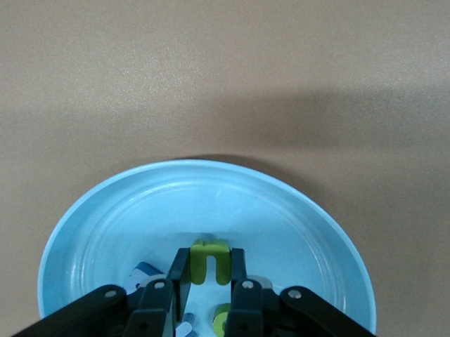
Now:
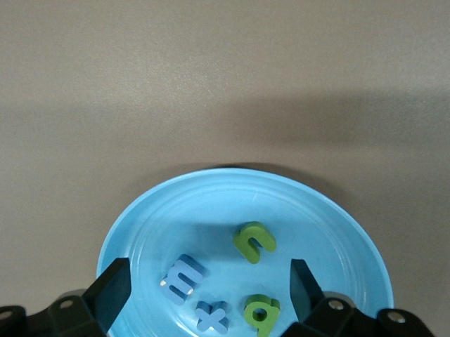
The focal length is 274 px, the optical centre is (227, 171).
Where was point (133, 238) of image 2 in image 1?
[81, 246]
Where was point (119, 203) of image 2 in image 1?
[66, 206]
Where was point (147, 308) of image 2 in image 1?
hidden
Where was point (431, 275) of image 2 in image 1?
[413, 272]
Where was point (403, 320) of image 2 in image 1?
on the gripper
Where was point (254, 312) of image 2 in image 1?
[225, 324]
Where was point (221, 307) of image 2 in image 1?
[186, 320]
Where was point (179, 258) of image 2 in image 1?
[137, 267]
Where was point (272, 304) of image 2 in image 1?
hidden
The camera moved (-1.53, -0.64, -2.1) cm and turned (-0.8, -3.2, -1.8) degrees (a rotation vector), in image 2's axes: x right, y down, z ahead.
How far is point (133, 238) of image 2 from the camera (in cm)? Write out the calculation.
In image 1: (81, 246)
Lens distortion: small
With the camera's turn undone = (81, 246) rotated by (0.8, 3.2, 1.8) degrees = (98, 236)
Parallax in x = 98 - 133 = -35 px
Pixels from centre = 98 - 227 = -129 px
Depth = (focal length * move right - pixels from centre * move ahead) / parallax = (274 * (-1.53) - (-129) * (-2.1)) / (-35) = (-419.22 - 270.9) / (-35) = -690.12 / (-35) = 19.7 cm
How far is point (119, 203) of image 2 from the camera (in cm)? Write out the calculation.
In image 1: (66, 206)
Lens distortion: small
With the camera's turn undone = (66, 206) rotated by (0.8, 3.2, 1.8) degrees = (85, 196)
Parallax in x = 85 - 119 = -34 px
Pixels from centre = 85 - 227 = -142 px
Depth = (focal length * move right - pixels from centre * move ahead) / parallax = (274 * (-1.53) - (-142) * (-2.1)) / (-34) = (-419.22 - 298.2) / (-34) = -717.42 / (-34) = 21.1 cm
